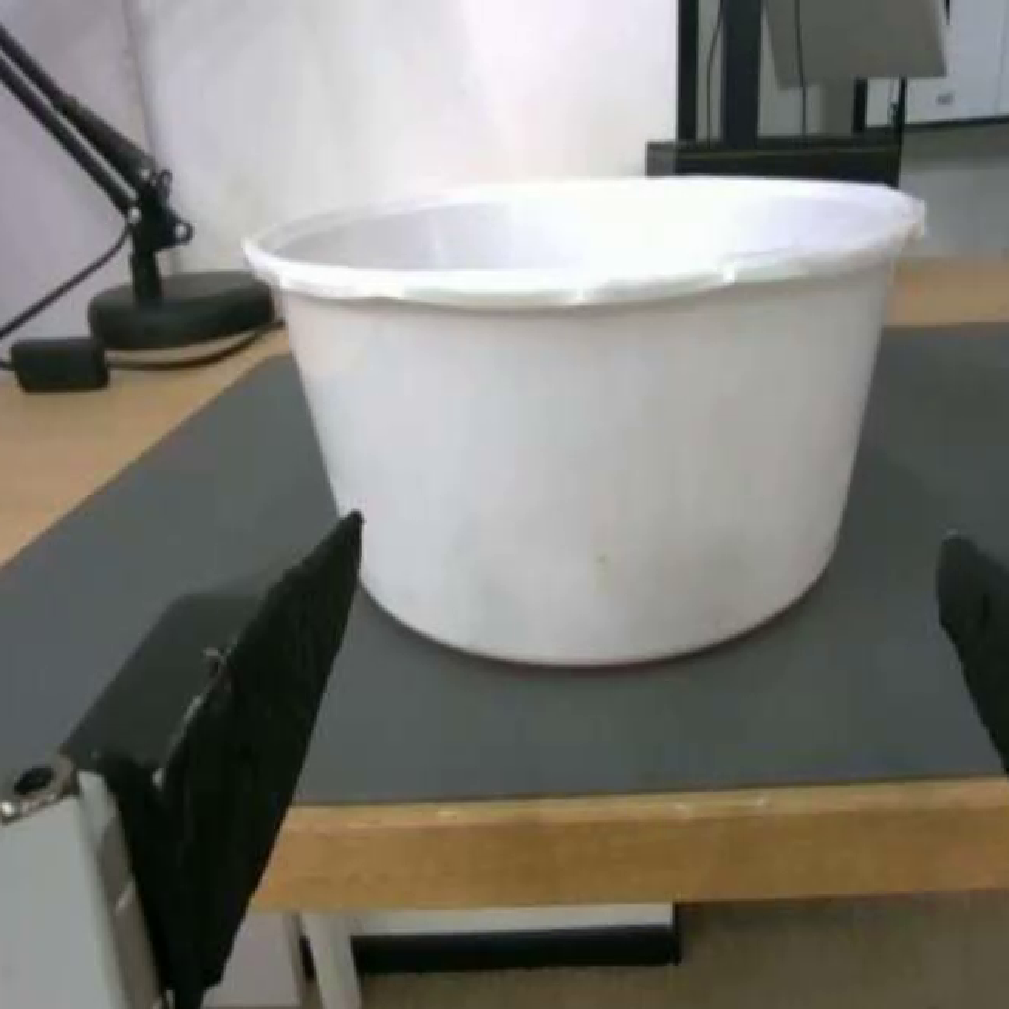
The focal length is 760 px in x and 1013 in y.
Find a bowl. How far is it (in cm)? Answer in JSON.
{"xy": [590, 417], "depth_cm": 19.8}
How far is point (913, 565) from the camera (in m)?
0.274
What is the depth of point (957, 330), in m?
0.528
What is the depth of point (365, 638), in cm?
25.4
